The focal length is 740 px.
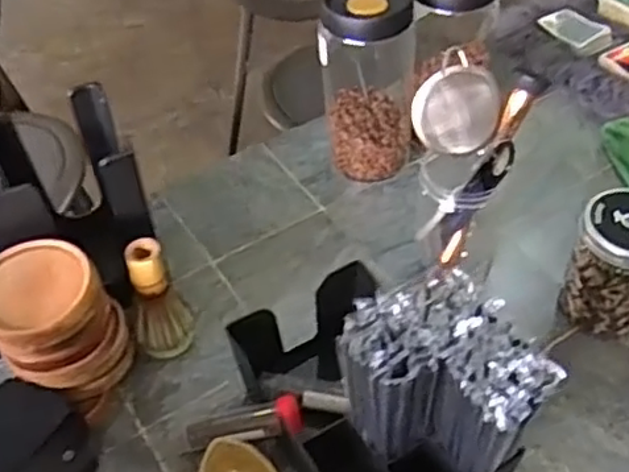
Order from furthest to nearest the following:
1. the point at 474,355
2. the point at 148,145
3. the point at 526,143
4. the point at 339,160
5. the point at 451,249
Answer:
the point at 148,145 → the point at 526,143 → the point at 339,160 → the point at 451,249 → the point at 474,355

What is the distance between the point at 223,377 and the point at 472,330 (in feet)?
1.06

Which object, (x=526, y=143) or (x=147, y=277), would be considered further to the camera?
(x=526, y=143)

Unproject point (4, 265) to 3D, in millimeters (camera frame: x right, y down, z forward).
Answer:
(-268, 26, 660)

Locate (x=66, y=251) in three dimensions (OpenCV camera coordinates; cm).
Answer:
(-21.7, 1.3, 66.6)

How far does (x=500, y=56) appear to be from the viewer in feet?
3.67

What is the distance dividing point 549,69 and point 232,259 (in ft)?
1.79

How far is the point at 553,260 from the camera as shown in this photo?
0.91 metres

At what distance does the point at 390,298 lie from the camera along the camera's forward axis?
53.2 centimetres

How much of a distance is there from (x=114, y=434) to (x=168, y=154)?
1.81 metres

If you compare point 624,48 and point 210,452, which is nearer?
point 210,452

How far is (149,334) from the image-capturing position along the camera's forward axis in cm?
73.7

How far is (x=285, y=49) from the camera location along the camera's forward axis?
1.49m

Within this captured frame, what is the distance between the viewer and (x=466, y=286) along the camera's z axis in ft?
1.77

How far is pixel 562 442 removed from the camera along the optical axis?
2.243 feet

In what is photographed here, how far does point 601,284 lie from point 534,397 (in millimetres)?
271

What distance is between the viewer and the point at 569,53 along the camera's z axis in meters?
1.05

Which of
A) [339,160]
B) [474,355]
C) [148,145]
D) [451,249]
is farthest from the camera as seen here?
[148,145]

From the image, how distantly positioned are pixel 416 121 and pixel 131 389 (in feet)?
1.31

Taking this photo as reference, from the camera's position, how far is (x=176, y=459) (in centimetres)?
69.4

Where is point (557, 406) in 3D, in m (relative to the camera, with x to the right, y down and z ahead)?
(0.238, 0.167, 0.715)

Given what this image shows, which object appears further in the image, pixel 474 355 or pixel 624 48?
pixel 624 48

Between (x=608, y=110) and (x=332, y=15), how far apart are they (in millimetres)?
424
